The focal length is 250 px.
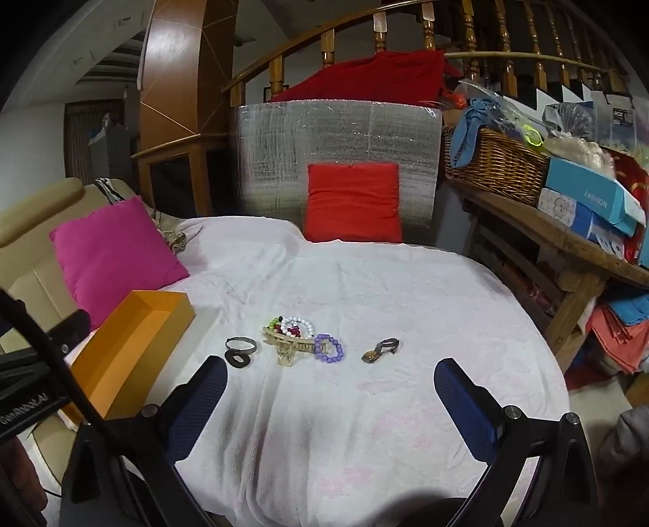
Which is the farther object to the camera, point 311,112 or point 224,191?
point 224,191

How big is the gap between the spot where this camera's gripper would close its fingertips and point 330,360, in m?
0.299

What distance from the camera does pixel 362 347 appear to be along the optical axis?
44.3cm

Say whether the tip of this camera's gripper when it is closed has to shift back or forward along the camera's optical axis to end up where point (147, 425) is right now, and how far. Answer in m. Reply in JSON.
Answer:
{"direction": "back", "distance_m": 0.077}

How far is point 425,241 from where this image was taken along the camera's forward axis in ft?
3.957

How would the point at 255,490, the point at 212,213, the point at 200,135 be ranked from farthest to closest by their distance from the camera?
the point at 212,213 → the point at 200,135 → the point at 255,490

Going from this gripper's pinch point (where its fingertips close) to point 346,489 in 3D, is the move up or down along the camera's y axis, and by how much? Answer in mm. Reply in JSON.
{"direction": "down", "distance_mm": 219}

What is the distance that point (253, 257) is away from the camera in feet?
2.478

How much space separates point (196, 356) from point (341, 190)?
0.870 meters

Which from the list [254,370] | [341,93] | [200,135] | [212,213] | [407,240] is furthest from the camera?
[407,240]

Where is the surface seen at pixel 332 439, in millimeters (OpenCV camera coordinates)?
(6, 212, 296)

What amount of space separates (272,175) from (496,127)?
3.309ft

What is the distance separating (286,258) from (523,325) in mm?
703

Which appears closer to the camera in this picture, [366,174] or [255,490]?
[255,490]

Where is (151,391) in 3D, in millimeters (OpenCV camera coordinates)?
(-316, 190, 334)

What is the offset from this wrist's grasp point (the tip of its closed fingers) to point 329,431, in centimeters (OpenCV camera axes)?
(0.0, 16.7, 17.6)

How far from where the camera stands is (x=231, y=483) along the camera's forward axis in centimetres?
23.2

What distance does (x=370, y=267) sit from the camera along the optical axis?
717 mm

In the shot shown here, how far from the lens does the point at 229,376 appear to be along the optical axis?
0.382 metres

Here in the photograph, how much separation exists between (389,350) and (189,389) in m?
0.401

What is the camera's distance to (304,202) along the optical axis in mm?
1194

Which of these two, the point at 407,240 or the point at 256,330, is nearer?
the point at 256,330

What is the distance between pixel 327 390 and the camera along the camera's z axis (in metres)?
0.365

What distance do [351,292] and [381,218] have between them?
511 millimetres

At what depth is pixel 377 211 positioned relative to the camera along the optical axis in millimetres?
982

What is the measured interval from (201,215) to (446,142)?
3.678 feet

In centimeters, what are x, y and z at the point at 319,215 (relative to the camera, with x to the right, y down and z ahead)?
(-3.7, -28.7, 99.6)
